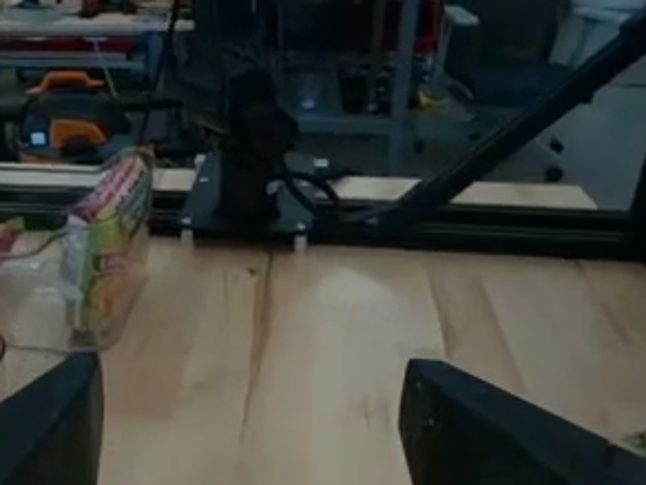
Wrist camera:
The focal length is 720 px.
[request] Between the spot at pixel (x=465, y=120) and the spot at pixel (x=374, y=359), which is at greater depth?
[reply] spot at pixel (x=465, y=120)
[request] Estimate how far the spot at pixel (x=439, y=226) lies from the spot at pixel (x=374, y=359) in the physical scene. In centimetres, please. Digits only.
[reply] 21.2
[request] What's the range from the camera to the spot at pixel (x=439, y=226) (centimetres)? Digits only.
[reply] 70.6
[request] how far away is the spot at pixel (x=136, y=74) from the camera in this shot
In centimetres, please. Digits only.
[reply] 302.9
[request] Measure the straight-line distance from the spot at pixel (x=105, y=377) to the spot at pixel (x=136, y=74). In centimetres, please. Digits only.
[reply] 275.4
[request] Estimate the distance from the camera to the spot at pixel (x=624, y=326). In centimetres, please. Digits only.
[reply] 60.3
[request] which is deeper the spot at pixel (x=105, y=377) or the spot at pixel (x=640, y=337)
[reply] spot at pixel (x=640, y=337)
